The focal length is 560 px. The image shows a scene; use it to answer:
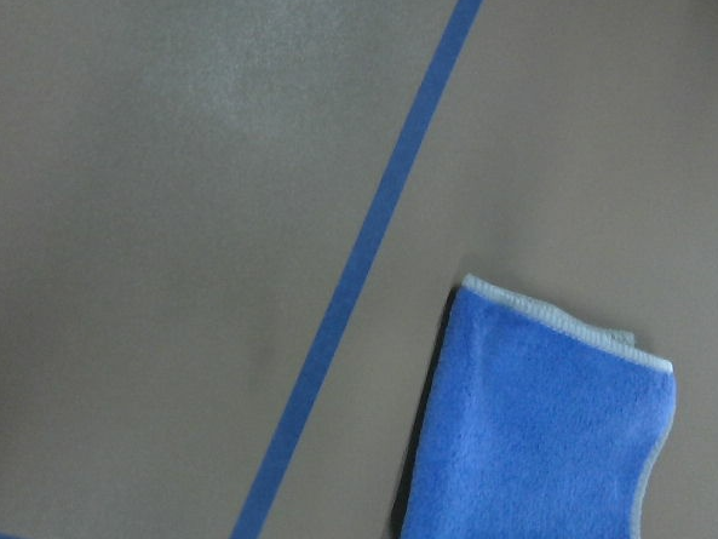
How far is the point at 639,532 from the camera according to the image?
270 mm

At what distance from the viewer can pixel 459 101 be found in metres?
0.232

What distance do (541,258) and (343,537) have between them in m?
0.142

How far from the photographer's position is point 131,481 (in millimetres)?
191

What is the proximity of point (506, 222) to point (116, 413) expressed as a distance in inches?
6.63

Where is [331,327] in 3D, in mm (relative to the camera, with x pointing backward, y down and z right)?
(-214, 22, -11)

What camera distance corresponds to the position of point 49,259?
18.1 centimetres

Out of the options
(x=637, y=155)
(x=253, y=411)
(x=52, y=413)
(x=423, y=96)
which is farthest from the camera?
(x=637, y=155)

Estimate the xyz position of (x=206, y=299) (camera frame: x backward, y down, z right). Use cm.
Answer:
(-19.8, 1.1, -5.4)

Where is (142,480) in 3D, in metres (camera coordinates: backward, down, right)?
(-0.192, 0.072, -0.074)

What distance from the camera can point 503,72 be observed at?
9.41 inches

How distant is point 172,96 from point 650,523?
0.947 feet

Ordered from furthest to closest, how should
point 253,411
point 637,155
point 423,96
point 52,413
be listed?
point 637,155, point 423,96, point 253,411, point 52,413

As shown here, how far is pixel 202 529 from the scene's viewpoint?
199mm

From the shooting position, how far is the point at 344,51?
21.4 centimetres

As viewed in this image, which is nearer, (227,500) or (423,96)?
(227,500)

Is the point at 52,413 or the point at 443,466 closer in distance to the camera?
the point at 52,413

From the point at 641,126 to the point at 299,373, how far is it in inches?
7.82

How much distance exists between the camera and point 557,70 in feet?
0.817

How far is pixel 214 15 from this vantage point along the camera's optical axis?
0.649ft

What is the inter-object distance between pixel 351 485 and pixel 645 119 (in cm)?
21.6

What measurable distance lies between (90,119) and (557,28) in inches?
7.76

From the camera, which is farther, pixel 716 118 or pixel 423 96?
pixel 716 118
